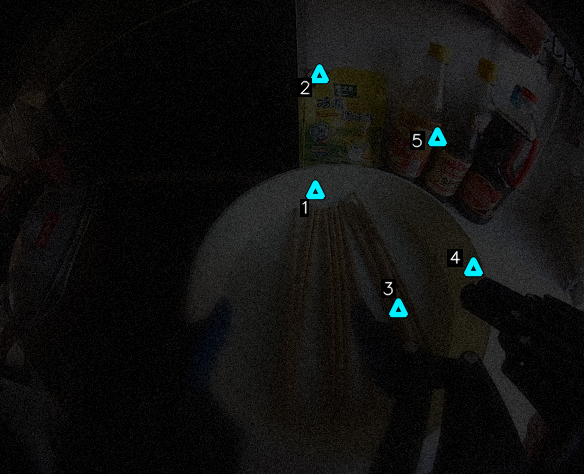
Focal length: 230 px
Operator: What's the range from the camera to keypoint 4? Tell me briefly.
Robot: 17.9 centimeters from the camera.
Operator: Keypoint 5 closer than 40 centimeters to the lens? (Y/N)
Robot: Y.
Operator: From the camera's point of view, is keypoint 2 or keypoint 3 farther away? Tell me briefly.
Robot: I think keypoint 2.
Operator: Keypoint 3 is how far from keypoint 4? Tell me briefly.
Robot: It comes to 9.7 centimeters.
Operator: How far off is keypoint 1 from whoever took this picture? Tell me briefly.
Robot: 26.0 centimeters.
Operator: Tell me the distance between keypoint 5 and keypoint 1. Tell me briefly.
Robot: The distance is about 19.4 centimeters.
